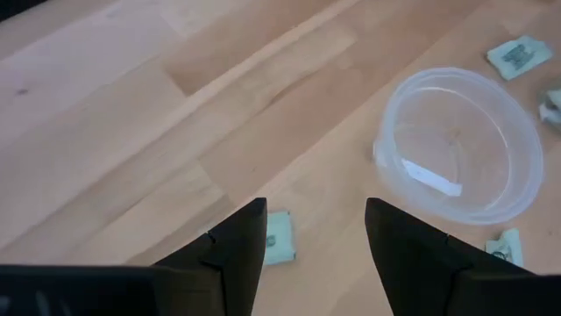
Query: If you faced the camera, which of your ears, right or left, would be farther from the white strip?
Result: right
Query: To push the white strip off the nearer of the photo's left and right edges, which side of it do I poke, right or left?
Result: left
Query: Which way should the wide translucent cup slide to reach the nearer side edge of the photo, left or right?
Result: right
